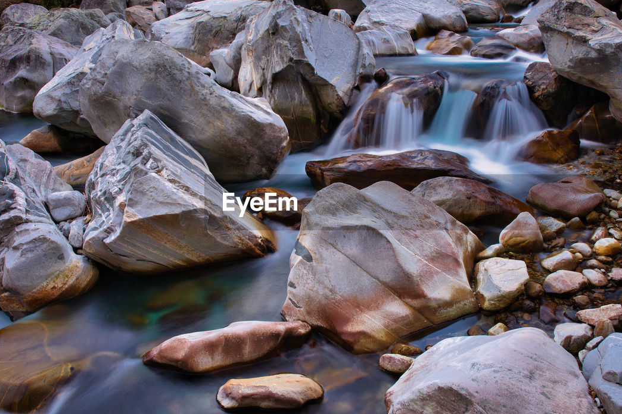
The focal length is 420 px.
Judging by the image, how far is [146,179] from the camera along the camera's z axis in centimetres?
382

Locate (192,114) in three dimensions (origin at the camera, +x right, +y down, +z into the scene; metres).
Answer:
(-1.45, -1.14, 5.15)

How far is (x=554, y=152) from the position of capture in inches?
235

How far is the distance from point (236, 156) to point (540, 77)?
5143 millimetres

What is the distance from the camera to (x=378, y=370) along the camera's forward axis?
3.06 metres

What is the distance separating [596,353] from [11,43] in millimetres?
13429

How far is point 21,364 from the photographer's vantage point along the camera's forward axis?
311cm

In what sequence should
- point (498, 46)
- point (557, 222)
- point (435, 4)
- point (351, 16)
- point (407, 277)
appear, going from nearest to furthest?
point (407, 277)
point (557, 222)
point (498, 46)
point (435, 4)
point (351, 16)

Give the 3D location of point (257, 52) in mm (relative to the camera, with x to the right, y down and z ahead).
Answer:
(-889, -2599, 6994)

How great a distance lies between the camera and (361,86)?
25.5 ft

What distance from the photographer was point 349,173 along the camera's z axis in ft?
18.2

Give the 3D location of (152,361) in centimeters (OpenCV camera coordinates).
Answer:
(-118, 116, 316)

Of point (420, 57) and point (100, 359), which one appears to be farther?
point (420, 57)

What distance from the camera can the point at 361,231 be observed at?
3528 millimetres

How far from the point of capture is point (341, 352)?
10.6ft

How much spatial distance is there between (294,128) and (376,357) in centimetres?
463

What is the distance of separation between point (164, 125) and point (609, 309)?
4.65m

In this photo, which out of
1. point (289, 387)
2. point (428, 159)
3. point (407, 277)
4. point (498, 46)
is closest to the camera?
point (289, 387)

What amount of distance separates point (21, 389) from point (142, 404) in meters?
0.84

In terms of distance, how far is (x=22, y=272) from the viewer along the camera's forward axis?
3.74 metres

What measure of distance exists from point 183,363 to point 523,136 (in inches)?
235

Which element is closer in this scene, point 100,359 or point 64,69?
point 100,359

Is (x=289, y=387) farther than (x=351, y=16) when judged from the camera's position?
No
